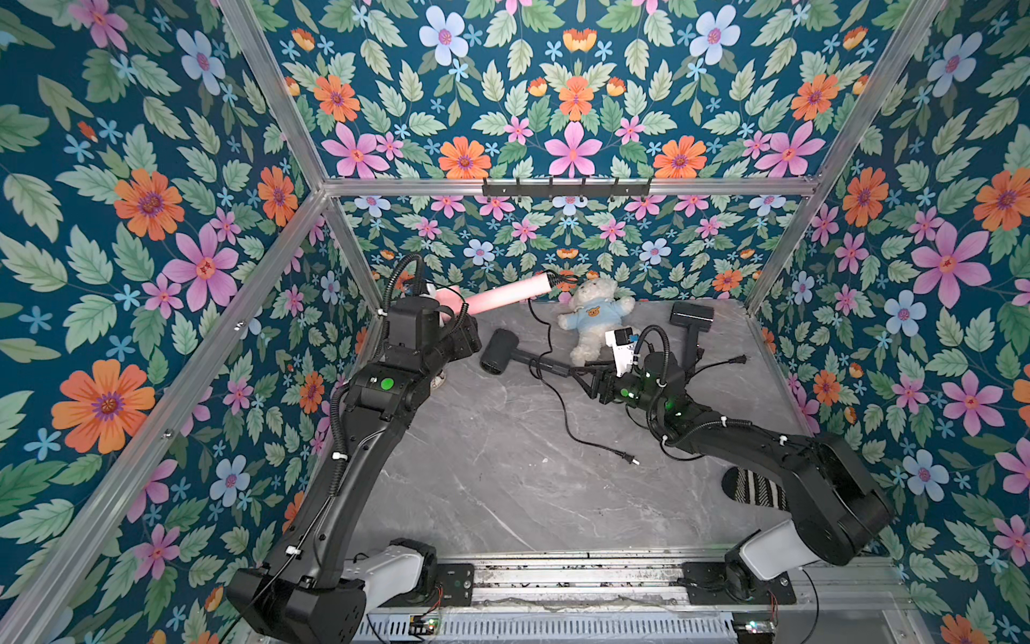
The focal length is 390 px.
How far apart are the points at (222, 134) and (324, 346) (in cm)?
49.8
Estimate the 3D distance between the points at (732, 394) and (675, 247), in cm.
43.0
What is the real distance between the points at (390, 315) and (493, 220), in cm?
61.6
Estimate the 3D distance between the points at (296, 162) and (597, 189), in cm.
68.7
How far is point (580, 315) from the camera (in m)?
1.106
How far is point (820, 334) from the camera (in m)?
0.976
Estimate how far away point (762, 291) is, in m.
1.197
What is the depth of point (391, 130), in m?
0.858
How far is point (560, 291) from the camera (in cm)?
123.2
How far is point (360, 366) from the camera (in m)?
1.132
